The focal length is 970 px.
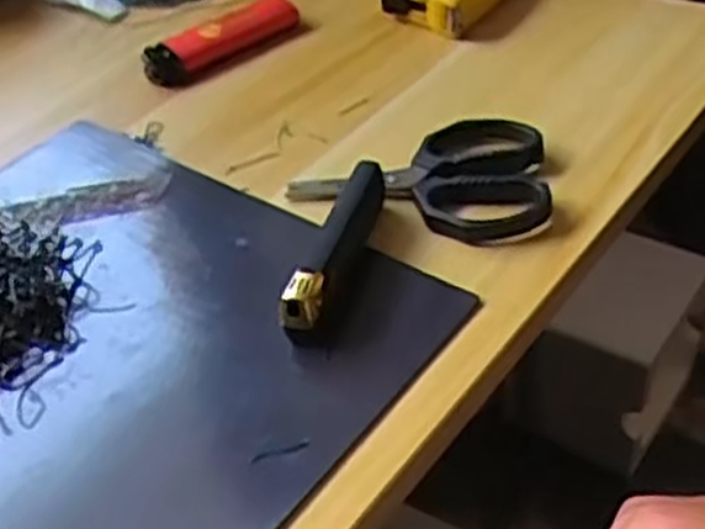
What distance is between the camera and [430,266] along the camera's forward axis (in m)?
0.345

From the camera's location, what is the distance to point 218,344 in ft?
1.079

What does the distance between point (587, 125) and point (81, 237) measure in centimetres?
20.9

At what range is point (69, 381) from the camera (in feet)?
1.059

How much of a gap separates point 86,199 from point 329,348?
127mm

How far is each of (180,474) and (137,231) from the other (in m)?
0.113

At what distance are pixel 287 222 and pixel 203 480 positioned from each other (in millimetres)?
115

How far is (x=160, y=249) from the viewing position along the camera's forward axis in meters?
0.363

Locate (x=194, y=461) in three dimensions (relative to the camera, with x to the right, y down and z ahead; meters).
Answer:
(-0.047, 0.059, 0.295)

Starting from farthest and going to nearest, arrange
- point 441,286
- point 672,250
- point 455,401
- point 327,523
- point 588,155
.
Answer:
1. point 672,250
2. point 588,155
3. point 441,286
4. point 455,401
5. point 327,523

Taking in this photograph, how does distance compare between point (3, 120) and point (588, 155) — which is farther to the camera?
point (3, 120)

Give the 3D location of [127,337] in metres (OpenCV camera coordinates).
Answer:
(-0.075, 0.025, 0.335)

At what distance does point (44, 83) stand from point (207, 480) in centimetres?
23.9

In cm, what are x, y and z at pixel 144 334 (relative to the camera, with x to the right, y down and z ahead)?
(-6.9, 2.4, 33.5)

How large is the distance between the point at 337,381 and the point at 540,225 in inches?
3.93

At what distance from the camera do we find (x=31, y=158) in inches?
16.47

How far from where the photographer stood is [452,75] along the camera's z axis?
431mm

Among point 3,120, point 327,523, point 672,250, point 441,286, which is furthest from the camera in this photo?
point 672,250

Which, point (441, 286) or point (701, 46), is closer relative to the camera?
point (441, 286)

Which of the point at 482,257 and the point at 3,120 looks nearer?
the point at 482,257

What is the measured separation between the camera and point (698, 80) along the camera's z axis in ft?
1.409

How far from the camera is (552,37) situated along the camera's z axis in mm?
463

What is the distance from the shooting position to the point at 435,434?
0.965 ft
